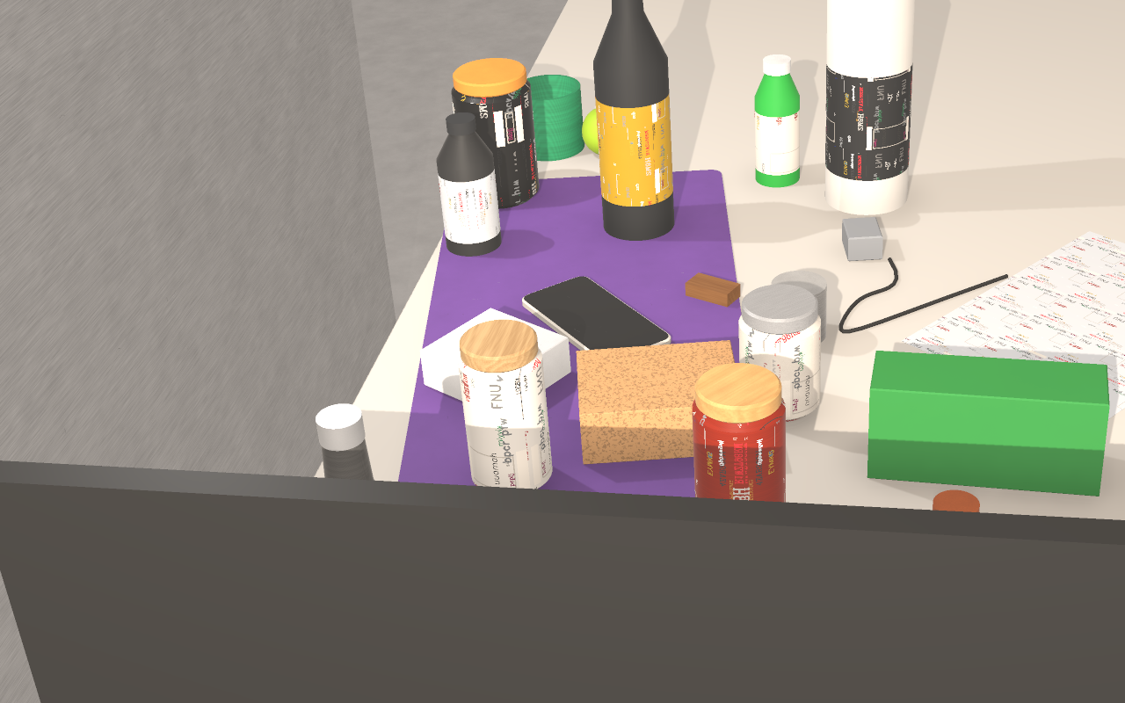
Q: Can you tell if the surface at (645, 259) is more than 10 feet away from the camera?
A: no
Q: the surface at (282, 243) vs the bottle near (468, 190), which is further away
A: surface at (282, 243)
Q: How distant is the block near (988, 422) from the jar near (502, 122), in feet? Digits only.
A: 2.3
Q: Tell me whether the block near (988, 422) is closer to the camera than the surface at (231, 696).
A: no
Q: Check whether the distance from the camera to the surface at (160, 346) exceeds 4 feet.
A: yes
Q: Roughly how far is the box near (642, 399) from the bottle near (468, 190) in the actual scene, in feet? Digits only.
A: 1.3
Q: For my depth test, please say which of the surface at (1068, 423) and the jar near (502, 122) is the farther object.
A: jar near (502, 122)
